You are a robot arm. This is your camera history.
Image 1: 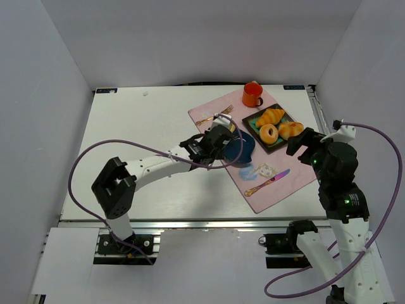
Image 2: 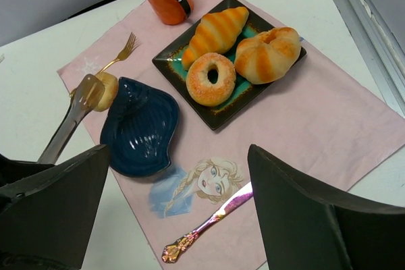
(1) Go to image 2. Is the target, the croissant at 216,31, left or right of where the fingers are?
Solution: right
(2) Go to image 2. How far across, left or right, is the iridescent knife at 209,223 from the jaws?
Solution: right 1.5 inches
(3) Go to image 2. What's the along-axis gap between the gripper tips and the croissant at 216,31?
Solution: roughly 13.2 inches
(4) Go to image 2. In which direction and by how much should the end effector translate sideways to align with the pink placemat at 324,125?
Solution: right 8.3 inches
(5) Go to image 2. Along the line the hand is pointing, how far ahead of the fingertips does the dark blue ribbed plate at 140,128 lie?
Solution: roughly 8.3 inches
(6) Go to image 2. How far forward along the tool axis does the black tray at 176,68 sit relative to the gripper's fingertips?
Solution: roughly 12.8 inches
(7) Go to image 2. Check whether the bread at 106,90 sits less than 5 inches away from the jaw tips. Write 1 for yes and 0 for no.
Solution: 0
